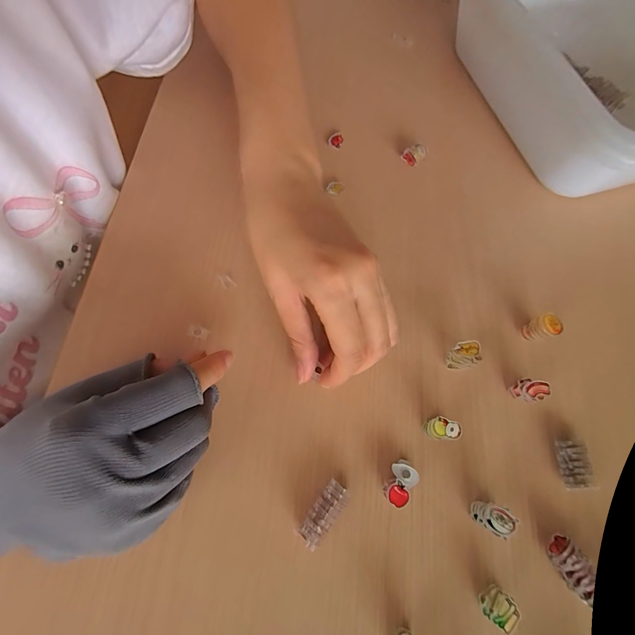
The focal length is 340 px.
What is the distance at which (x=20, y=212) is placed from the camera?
0.199 m

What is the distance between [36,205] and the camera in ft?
0.667

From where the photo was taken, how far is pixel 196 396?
0.545 ft

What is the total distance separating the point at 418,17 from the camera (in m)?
0.347

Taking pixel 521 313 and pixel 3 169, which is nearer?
pixel 3 169

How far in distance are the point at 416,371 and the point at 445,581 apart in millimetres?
116

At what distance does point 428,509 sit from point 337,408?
77mm

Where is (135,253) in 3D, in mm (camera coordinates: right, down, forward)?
(-134, -47, 247)

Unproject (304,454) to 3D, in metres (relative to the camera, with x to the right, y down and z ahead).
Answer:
(-0.008, 0.083, 0.203)

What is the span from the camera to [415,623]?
0.582ft

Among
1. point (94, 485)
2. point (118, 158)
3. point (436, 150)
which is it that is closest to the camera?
point (94, 485)

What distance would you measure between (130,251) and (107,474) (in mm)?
166

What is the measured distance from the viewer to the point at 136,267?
0.242m

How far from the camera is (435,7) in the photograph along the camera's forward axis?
0.349m

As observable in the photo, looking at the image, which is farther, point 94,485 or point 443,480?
point 443,480

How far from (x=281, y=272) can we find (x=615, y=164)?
21.8 centimetres

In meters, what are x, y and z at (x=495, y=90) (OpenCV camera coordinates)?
(0.149, -0.191, 0.281)

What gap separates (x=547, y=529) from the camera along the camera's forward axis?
0.627 feet

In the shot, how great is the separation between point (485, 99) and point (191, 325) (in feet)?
1.041

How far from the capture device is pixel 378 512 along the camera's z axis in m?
0.193

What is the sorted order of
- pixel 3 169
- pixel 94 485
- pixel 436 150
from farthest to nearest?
pixel 436 150 > pixel 3 169 > pixel 94 485

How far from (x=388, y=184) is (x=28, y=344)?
0.290 m

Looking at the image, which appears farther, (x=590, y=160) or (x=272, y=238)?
(x=590, y=160)
